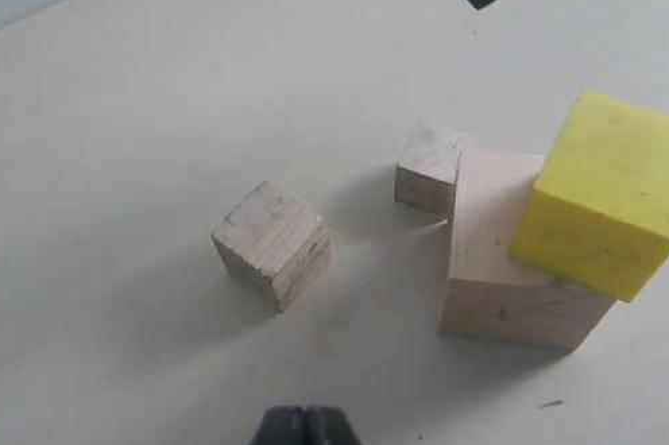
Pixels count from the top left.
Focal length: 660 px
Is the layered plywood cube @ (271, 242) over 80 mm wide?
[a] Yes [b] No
[b]
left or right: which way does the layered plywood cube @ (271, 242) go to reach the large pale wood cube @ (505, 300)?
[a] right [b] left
[a]
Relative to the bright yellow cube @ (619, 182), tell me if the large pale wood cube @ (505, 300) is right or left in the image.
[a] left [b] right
[a]
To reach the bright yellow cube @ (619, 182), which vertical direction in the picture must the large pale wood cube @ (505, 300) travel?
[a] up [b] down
[a]
